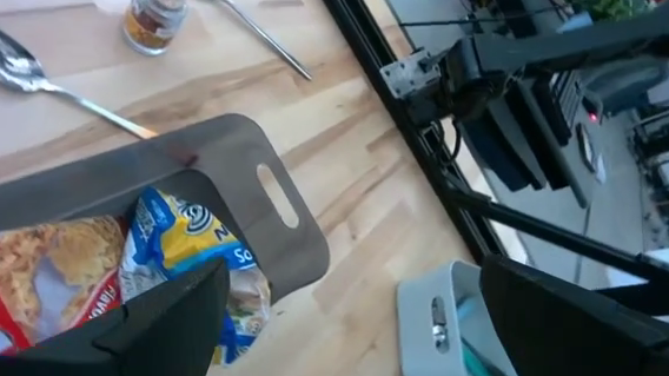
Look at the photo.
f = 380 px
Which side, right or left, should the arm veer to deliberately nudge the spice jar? Left.
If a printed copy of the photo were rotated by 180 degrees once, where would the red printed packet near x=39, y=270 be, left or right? Right.
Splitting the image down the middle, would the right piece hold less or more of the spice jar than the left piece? Less.
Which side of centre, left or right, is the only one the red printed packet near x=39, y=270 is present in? Left.
